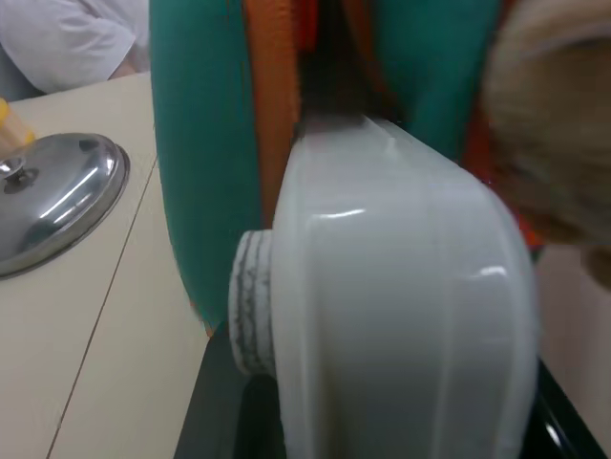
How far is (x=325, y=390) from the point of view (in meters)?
0.058

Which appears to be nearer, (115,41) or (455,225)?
(455,225)

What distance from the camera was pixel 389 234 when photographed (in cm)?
6.1

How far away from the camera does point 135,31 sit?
2.364 feet

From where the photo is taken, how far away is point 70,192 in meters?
0.413

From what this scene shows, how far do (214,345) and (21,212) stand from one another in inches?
18.14

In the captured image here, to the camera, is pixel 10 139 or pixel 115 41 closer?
pixel 10 139

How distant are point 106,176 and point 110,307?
159 mm

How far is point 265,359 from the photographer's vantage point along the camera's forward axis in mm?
64

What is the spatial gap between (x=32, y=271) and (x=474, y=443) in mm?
470

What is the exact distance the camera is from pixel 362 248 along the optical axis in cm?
6.0

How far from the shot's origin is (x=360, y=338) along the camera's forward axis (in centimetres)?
5.7

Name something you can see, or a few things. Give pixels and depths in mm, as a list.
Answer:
- white box (401, 288): 58 mm

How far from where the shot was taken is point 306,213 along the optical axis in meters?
0.064

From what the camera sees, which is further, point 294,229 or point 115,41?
point 115,41

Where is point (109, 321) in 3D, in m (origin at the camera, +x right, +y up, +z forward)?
(-0.176, -0.082, 0.335)

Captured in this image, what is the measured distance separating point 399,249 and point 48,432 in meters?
0.342

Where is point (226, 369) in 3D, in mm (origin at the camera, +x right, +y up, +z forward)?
(-14, -25, 67)
